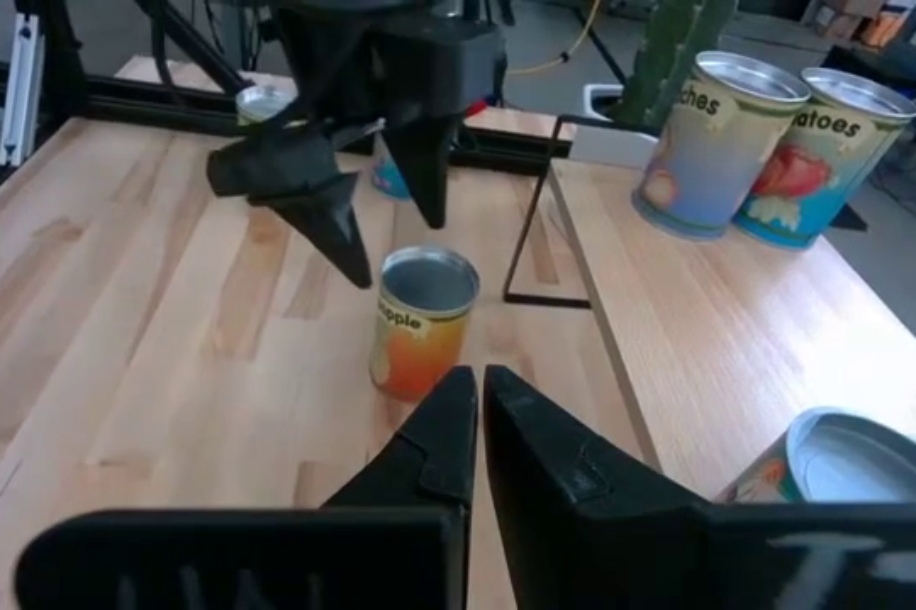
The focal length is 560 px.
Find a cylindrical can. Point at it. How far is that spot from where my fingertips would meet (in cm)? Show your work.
Where the fingertips would meet: pixel (490, 399), depth ≈ 10.9 cm
Cylindrical can: pixel (742, 99), depth ≈ 30.6 cm
Forward = object depth - fingertip depth = 30.6 - 10.9 = 19.7 cm
Right of the fingertips ≈ 15.9 cm
Down from the fingertips ≈ -13.3 cm
Distance = √(forward² + right² + down²) = √(19.7² + 15.9² + (-13.3)²) = 28.6 cm
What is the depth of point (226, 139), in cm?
64.7
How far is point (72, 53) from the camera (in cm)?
58.3
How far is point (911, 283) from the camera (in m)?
2.15
